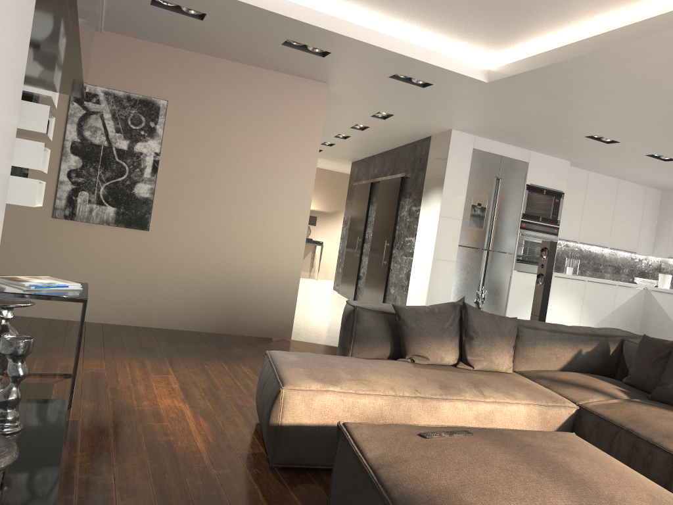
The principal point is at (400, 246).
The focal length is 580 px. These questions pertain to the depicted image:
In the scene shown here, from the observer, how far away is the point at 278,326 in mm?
5558

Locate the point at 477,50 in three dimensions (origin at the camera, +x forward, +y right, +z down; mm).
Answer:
(4610, 619, -1560)

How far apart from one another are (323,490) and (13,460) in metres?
1.56

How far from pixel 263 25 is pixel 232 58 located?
1120 mm

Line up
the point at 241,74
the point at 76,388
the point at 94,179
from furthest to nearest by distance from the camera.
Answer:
the point at 241,74, the point at 94,179, the point at 76,388

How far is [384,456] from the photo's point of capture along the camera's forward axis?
6.08 ft

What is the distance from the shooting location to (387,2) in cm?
394

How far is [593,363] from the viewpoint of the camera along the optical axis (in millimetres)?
3821

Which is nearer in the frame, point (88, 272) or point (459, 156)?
point (88, 272)

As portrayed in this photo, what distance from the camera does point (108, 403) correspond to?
3.09 m

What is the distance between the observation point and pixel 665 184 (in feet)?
27.5

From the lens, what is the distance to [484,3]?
12.2 feet

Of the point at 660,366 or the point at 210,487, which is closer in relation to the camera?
the point at 210,487

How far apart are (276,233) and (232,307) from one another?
800mm

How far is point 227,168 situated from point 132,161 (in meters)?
0.79

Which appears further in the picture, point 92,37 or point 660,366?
point 660,366

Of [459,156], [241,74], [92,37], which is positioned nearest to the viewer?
[92,37]

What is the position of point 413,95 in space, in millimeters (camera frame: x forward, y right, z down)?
(5519, 132, -1448)

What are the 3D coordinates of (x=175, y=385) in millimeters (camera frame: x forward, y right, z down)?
(3582, -1391, 860)

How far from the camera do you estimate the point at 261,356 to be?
4730 millimetres

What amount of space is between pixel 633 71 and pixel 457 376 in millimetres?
2503

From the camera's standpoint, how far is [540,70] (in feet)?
14.1

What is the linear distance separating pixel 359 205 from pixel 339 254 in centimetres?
143
